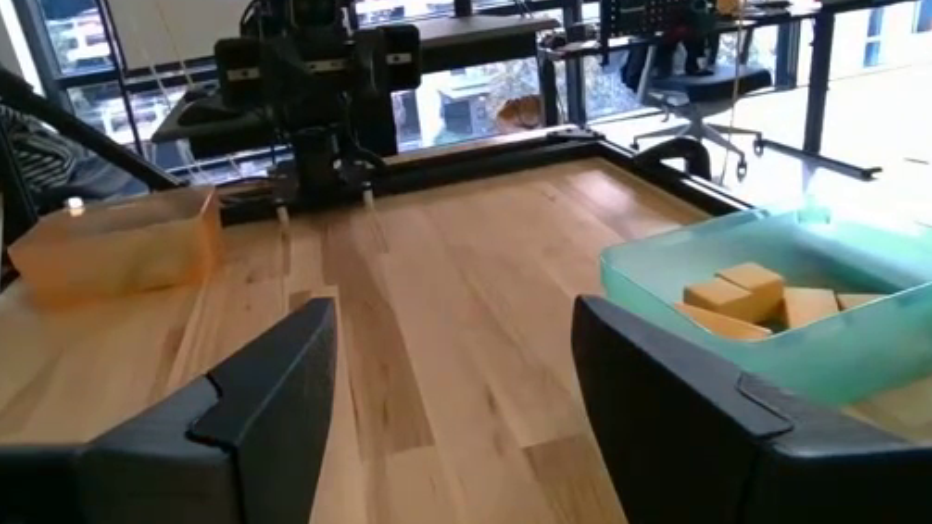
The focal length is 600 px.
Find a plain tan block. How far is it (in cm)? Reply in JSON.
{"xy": [810, 302], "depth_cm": 37.9}
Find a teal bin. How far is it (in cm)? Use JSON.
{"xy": [856, 354], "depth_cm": 30.5}
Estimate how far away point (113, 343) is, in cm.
50.0
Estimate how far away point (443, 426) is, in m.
0.354
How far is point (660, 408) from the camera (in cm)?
7.5
